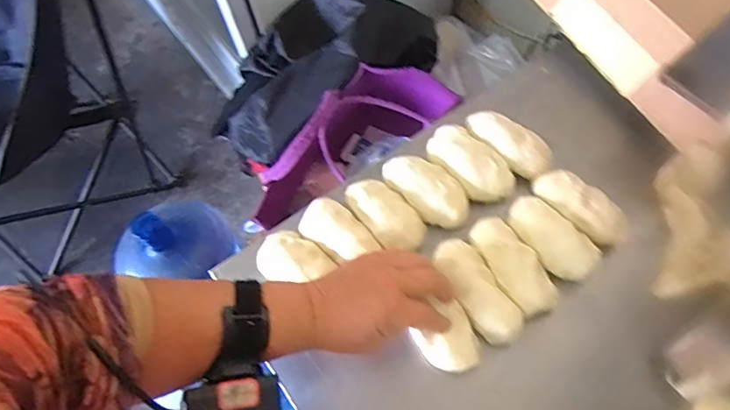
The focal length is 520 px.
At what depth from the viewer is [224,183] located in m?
1.527

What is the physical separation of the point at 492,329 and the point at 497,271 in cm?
5.5

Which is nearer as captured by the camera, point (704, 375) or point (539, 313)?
point (704, 375)

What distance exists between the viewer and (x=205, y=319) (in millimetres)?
379

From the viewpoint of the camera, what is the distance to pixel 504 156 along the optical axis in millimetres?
535

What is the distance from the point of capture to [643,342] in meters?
0.498

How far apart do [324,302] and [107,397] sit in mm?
164

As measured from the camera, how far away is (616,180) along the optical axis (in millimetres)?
593

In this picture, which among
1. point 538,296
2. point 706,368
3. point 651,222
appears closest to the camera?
point 706,368

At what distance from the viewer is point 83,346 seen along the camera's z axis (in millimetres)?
329

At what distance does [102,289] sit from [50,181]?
4.194 feet

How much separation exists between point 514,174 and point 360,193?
0.535 ft

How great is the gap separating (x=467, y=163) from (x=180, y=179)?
1.171m

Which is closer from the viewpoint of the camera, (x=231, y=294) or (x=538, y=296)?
(x=231, y=294)

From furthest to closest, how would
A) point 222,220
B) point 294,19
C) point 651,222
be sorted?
point 222,220, point 294,19, point 651,222

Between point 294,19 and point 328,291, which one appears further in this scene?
point 294,19

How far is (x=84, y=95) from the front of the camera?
1554mm

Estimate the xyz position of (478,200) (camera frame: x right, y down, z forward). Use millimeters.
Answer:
(118, -5, 534)

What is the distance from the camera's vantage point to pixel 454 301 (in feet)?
1.556

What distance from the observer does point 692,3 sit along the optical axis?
0.766m

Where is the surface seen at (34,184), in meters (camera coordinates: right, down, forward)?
(-0.864, -0.053, 1.396)

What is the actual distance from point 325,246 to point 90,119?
3.272 ft

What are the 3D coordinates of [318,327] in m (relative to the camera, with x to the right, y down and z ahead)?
(-0.038, 0.099, 0.423)
